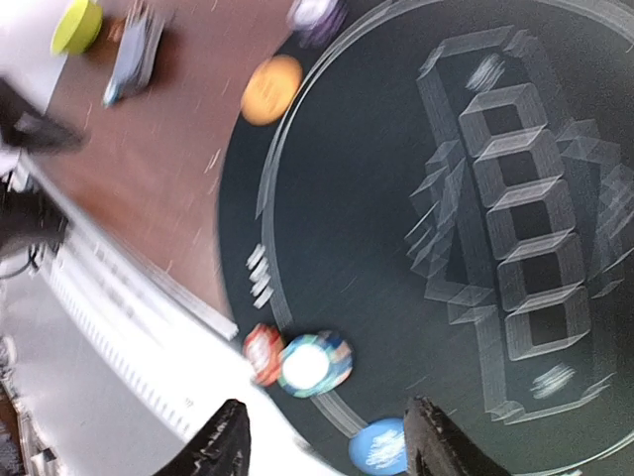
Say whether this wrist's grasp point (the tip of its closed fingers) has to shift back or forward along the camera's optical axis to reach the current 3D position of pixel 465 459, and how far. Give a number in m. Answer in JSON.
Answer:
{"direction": "back", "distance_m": 0.035}

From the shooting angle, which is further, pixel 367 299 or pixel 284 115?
pixel 284 115

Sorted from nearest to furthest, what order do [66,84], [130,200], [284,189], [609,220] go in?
[609,220] < [284,189] < [130,200] < [66,84]

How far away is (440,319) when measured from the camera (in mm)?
207

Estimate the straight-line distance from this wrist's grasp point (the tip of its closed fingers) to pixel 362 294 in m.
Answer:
0.138

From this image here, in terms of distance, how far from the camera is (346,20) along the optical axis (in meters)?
0.238

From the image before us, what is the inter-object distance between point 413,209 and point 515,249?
0.073 m

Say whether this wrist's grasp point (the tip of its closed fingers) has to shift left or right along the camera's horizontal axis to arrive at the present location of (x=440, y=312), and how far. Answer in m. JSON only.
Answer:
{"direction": "right", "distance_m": 0.076}

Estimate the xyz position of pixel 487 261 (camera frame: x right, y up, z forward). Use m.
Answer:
(0.106, -0.017, 0.198)

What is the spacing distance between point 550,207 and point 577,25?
5.94 inches

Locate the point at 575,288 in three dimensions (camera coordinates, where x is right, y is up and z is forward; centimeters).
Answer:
(16.5, -3.5, 17.5)

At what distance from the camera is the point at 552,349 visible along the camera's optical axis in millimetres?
178

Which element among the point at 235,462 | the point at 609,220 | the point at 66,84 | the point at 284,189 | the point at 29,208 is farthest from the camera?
the point at 66,84

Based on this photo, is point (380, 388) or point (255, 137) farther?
point (255, 137)

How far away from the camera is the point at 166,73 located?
1.022 feet

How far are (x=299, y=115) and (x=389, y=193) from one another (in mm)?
94

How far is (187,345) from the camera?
28.4cm

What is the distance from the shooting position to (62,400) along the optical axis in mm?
382

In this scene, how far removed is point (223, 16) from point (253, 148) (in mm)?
165

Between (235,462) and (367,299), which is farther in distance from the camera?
(367,299)

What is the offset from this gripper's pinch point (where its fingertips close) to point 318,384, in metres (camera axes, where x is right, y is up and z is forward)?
(-0.004, -0.047, 0.122)

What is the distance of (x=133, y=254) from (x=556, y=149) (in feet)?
1.265

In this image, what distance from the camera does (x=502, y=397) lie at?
0.188 meters

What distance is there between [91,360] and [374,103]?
0.435 metres

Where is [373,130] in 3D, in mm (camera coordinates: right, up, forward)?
(37, 73, 228)

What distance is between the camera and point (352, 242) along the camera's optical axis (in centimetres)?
23.1

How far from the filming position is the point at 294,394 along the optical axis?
9.50 inches
